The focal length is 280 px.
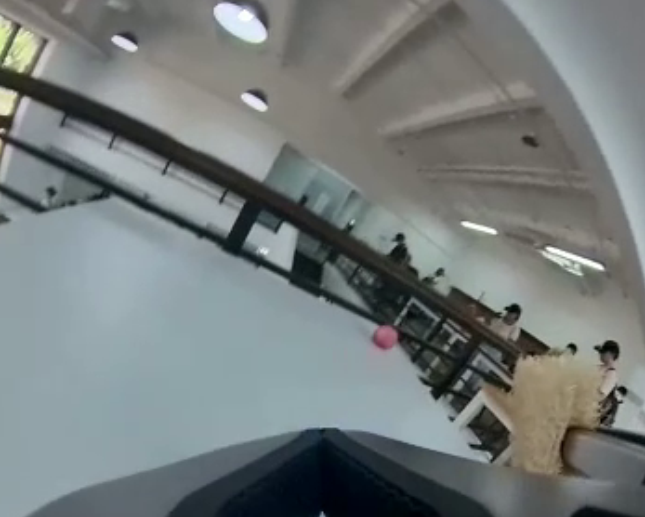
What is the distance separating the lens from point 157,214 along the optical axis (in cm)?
84.7

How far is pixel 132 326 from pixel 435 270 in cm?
716.5

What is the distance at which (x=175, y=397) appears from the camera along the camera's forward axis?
0.275 metres

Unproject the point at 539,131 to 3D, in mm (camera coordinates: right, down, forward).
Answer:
(2860, -1769, 3119)

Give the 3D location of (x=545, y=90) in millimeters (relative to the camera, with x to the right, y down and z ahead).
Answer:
(1120, -888, 1134)

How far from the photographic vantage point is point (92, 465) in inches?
5.96

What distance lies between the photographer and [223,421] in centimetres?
28.3

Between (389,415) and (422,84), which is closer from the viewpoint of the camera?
(389,415)

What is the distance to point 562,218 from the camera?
169.60 inches

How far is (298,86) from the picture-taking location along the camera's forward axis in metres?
5.869

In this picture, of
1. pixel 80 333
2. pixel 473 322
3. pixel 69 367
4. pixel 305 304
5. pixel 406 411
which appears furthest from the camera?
pixel 473 322

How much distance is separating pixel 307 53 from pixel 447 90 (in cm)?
276.6

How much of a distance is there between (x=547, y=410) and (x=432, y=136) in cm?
630.2

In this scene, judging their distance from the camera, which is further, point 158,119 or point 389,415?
point 158,119

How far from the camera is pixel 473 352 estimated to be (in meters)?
1.347

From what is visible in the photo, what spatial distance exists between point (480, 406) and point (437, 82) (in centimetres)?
460.0

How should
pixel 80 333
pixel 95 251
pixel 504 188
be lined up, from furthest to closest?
1. pixel 504 188
2. pixel 95 251
3. pixel 80 333

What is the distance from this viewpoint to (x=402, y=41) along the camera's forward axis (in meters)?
3.585

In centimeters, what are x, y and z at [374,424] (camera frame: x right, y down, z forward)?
(9.2, 28.7, 43.3)

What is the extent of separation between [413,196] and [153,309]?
7.594 meters

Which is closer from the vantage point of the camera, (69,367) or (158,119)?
(69,367)

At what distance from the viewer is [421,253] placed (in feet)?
22.297

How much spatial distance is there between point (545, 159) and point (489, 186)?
1.855 meters
